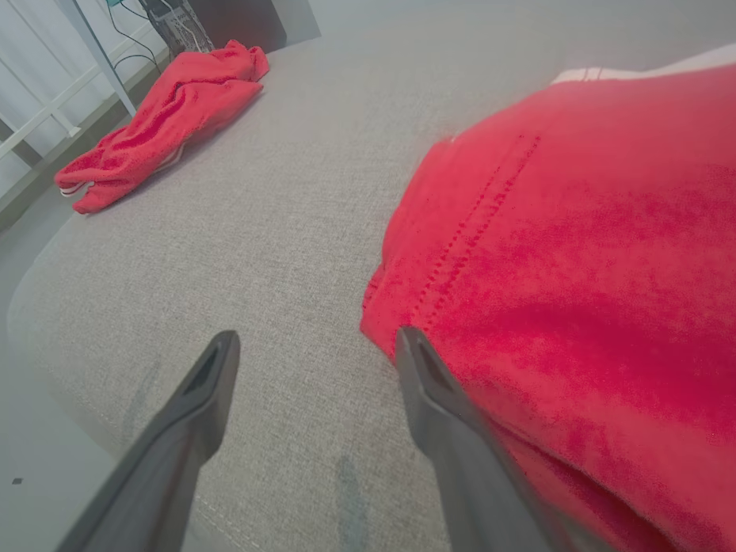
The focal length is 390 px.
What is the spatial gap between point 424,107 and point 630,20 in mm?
118

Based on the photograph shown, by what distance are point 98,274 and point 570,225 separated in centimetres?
33.6

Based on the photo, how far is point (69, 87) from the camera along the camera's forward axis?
181.2 centimetres

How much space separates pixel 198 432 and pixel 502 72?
0.841ft

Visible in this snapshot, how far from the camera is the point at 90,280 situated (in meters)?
0.300

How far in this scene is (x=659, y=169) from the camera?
0.306 feet

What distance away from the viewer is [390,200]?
0.692 ft

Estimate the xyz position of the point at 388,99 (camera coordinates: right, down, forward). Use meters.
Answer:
(0.013, -0.119, 0.277)

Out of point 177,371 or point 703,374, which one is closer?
point 703,374

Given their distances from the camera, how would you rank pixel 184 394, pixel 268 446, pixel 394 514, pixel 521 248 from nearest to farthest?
pixel 184 394
pixel 521 248
pixel 394 514
pixel 268 446

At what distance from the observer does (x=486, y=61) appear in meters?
0.263

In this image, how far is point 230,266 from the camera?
231 millimetres

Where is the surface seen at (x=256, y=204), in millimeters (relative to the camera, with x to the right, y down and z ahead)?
(-75, -47, 256)

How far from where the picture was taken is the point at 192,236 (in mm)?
266

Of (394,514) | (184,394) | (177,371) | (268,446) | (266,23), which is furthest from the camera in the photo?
(266,23)

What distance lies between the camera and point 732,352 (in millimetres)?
75

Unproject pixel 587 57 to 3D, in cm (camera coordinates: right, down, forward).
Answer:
(11.5, -11.5, 22.9)

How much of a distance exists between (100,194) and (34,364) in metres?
0.170

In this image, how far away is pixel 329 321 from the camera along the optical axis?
18.1cm

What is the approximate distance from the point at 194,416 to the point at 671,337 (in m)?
0.092

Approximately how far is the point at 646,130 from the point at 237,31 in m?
1.629

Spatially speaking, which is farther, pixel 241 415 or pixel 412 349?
pixel 241 415

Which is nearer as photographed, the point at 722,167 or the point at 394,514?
the point at 722,167
